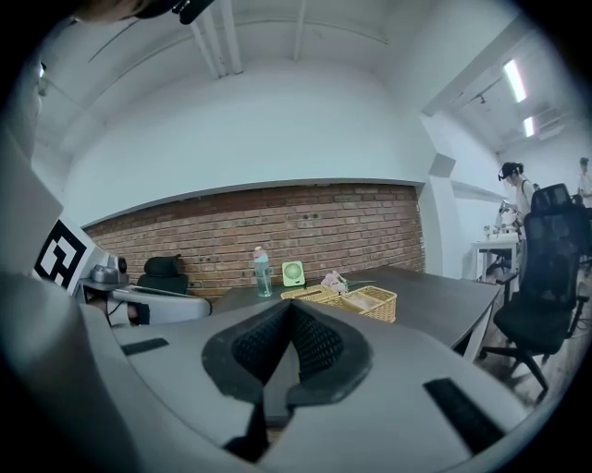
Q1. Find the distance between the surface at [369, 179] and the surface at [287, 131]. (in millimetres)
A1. 695

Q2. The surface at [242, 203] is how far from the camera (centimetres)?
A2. 95.6

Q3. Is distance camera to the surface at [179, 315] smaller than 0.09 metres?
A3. no

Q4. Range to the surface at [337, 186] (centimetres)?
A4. 101.7

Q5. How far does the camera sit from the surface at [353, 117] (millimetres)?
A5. 937

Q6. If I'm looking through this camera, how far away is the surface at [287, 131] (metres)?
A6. 0.875

